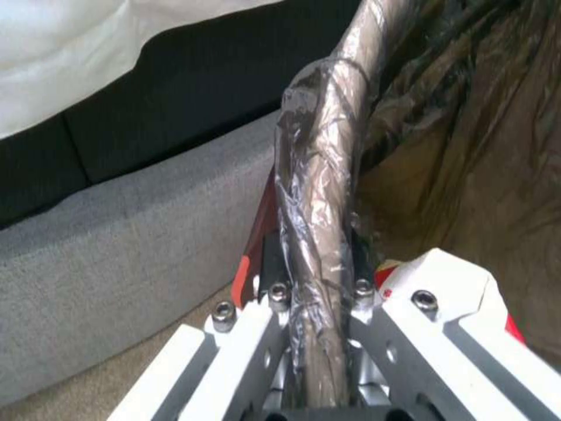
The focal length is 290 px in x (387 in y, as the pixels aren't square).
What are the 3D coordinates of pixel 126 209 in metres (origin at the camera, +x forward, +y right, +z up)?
(0.254, -0.137, 0.002)

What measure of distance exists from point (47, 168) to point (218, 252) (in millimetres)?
177

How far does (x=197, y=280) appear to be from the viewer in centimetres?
35.5

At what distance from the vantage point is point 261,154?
0.307 meters

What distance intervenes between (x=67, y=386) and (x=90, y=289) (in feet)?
0.437

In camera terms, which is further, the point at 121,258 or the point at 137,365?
the point at 137,365

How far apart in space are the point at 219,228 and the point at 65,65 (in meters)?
0.189

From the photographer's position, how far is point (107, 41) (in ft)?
0.543

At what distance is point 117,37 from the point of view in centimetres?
16.7

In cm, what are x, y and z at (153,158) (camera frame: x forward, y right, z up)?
(26.0, -11.5, 3.7)

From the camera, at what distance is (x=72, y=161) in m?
0.239

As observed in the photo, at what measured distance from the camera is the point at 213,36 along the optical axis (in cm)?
22.3

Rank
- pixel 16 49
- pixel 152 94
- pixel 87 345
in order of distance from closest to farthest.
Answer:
1. pixel 16 49
2. pixel 152 94
3. pixel 87 345

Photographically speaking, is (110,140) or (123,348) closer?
(110,140)

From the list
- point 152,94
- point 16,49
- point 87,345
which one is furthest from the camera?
point 87,345

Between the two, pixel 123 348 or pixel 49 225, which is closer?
pixel 49 225

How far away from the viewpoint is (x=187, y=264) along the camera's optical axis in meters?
0.326

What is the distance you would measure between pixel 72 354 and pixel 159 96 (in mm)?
245

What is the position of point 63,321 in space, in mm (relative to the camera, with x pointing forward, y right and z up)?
(279, -213, -81)

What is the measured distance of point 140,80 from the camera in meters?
0.216

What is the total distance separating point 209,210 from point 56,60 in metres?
0.163

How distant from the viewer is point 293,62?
0.286m

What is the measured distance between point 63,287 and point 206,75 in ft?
0.642
